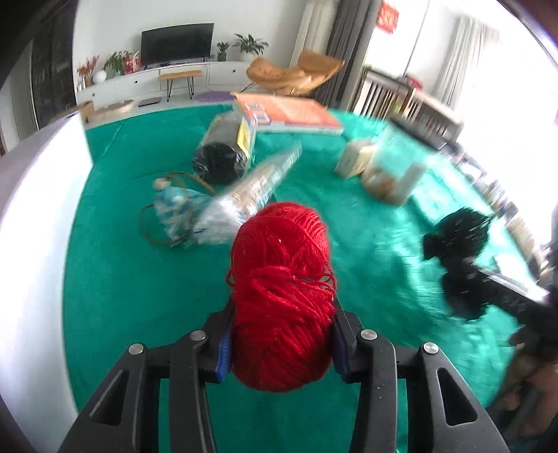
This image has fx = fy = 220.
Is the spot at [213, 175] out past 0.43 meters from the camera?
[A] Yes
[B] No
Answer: [B] No
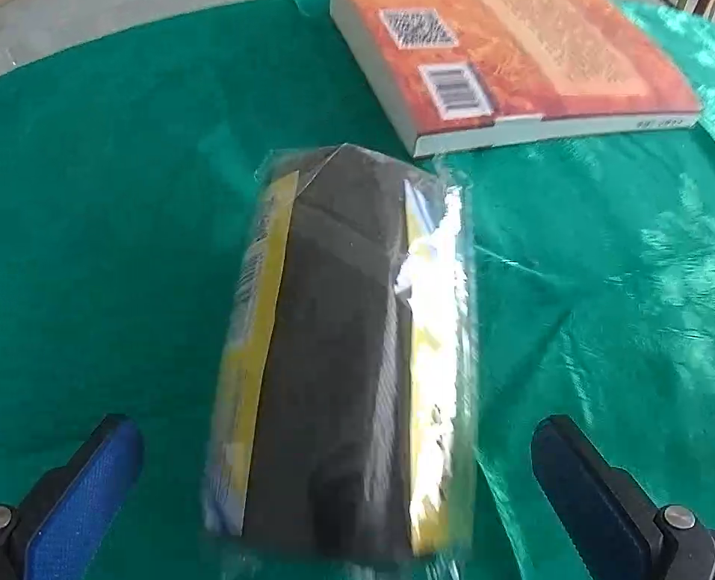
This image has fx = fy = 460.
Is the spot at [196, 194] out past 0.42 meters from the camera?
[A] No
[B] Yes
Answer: [A] No
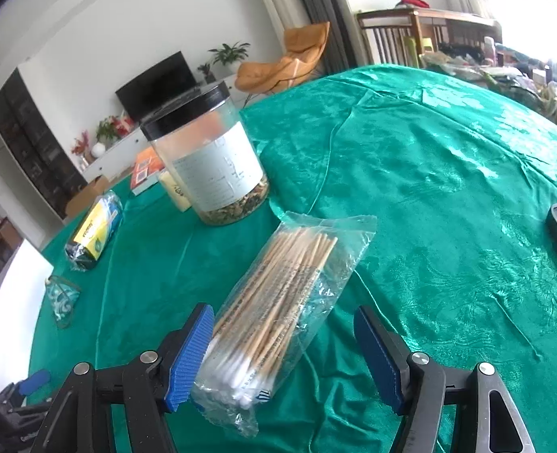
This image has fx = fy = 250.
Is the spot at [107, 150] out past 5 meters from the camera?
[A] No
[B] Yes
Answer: [A] No
